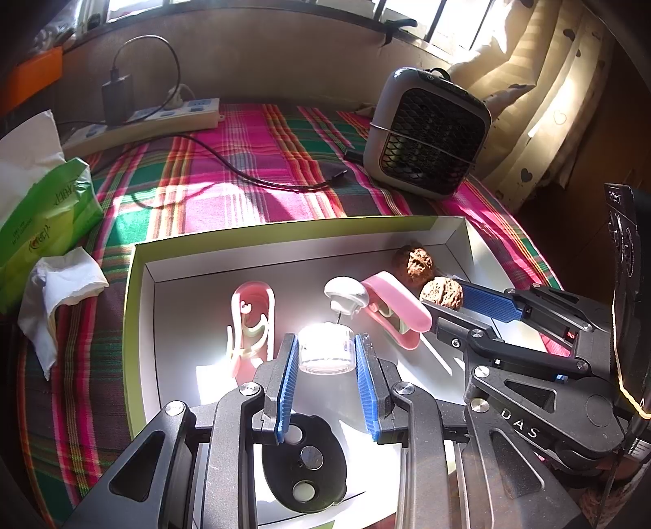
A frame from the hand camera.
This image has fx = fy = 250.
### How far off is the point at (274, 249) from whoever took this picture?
0.145 meters

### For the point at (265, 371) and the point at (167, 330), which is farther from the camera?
the point at (167, 330)

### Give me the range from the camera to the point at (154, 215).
0.157 meters

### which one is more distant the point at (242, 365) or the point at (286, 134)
the point at (286, 134)

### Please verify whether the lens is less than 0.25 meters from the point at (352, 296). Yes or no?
yes

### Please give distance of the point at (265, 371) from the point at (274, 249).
0.077 meters

